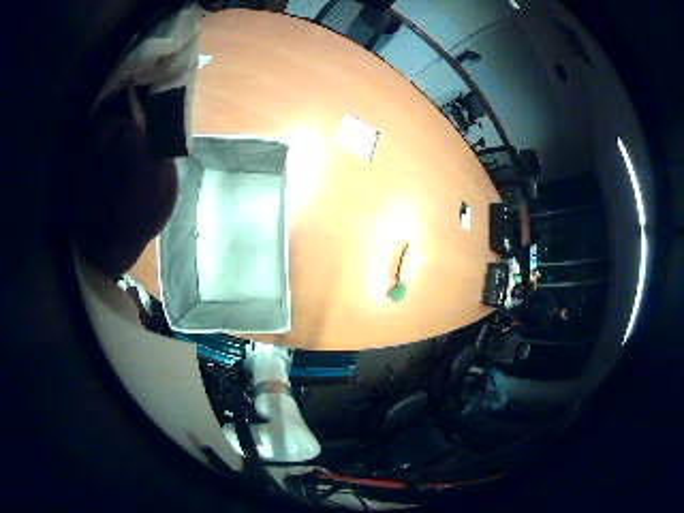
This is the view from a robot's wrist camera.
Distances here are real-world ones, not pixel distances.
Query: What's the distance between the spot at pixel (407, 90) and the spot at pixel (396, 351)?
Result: approximately 91.5 in
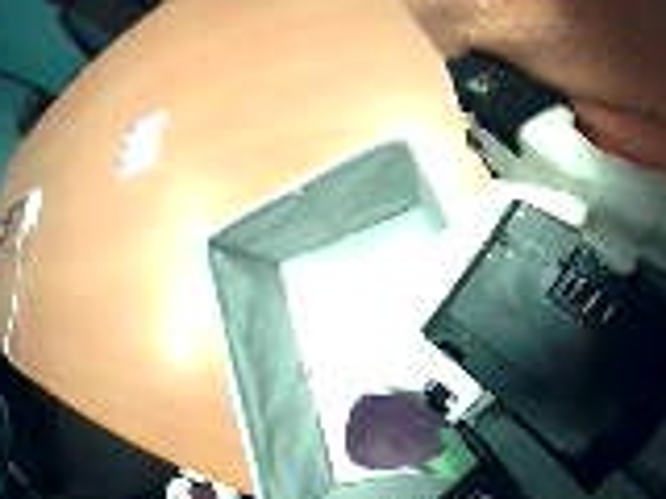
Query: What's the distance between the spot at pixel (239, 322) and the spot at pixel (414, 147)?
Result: approximately 9.5 in
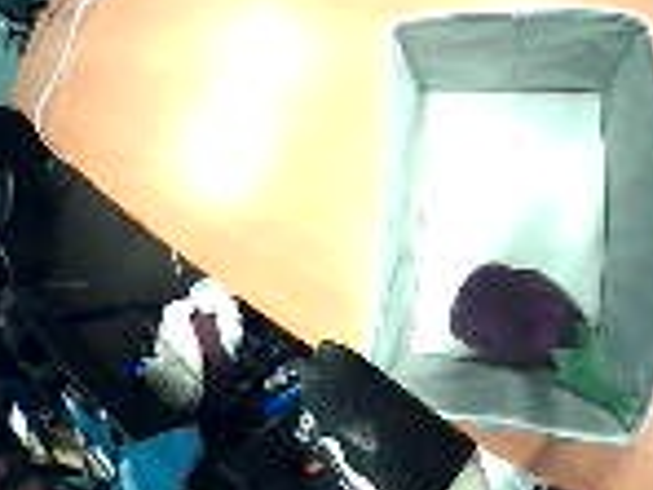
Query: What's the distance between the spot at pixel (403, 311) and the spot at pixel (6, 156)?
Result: approximately 155.9 in
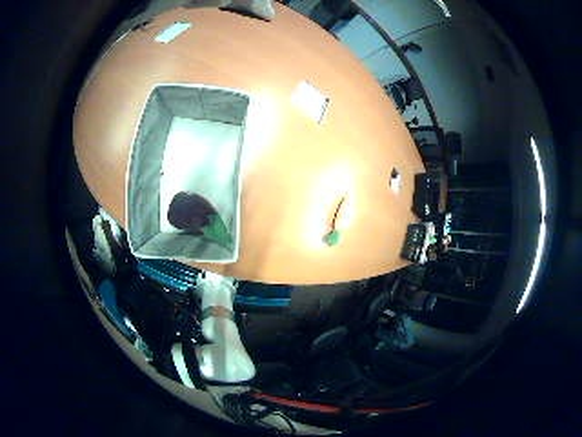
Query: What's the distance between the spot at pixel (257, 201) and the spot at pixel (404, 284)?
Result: approximately 106.1 in
